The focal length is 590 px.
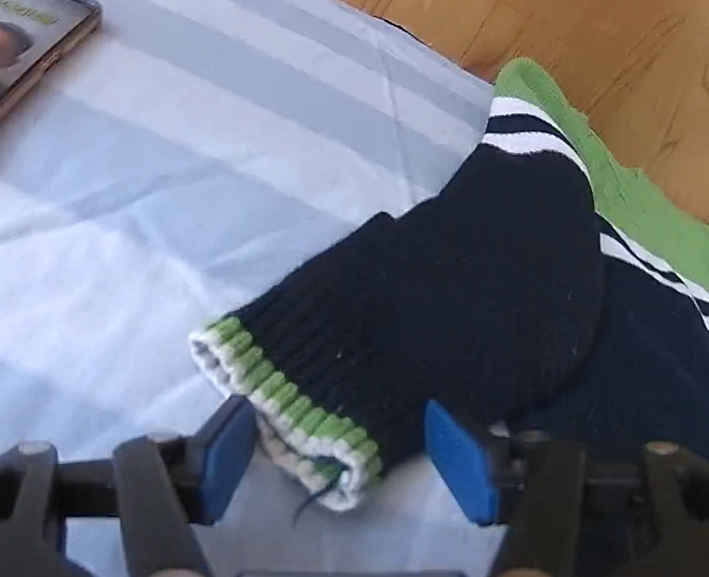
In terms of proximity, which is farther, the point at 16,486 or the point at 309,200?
the point at 309,200

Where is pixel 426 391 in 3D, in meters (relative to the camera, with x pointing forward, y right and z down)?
(0.176, 0.022, 0.031)

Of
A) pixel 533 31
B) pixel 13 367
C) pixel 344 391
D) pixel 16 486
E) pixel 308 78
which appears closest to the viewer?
pixel 16 486

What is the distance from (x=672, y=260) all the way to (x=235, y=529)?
1.341 ft

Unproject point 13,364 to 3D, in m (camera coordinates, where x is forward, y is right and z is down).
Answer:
(0.133, -0.087, 0.020)

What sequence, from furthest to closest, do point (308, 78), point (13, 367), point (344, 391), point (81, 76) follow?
point (308, 78)
point (81, 76)
point (344, 391)
point (13, 367)

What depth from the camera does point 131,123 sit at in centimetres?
21.8

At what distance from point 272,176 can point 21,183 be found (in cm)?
10.6

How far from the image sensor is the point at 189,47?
28.1 cm

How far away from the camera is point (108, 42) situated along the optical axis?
247 mm

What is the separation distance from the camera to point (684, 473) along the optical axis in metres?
0.083

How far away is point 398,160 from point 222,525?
8.81 inches

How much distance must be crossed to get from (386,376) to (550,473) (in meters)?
0.090

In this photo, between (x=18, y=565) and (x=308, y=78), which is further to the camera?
(x=308, y=78)

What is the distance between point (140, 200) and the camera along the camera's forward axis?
19.4 centimetres

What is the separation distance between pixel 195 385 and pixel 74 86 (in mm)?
140

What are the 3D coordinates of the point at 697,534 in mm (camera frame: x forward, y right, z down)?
(63, 44, 32)

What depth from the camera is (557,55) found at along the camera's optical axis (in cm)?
52.4

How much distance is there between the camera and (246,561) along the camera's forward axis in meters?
0.135

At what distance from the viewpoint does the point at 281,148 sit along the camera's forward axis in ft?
0.858

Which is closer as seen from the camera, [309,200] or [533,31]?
[309,200]

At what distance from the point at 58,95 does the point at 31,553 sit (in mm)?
198

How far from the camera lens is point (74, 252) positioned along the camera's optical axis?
165 millimetres
